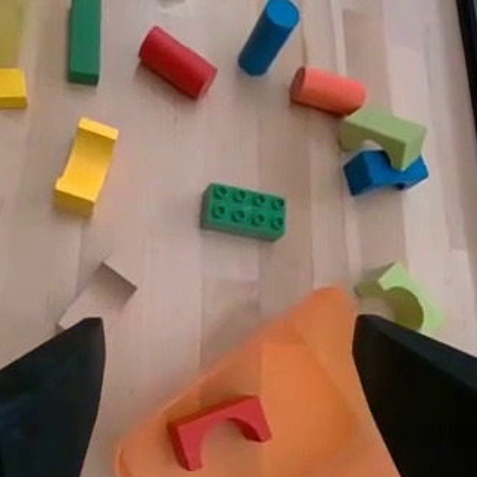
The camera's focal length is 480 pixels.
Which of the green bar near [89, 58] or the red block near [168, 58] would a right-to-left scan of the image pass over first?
The red block.
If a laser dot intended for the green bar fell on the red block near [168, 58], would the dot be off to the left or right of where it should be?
Right.
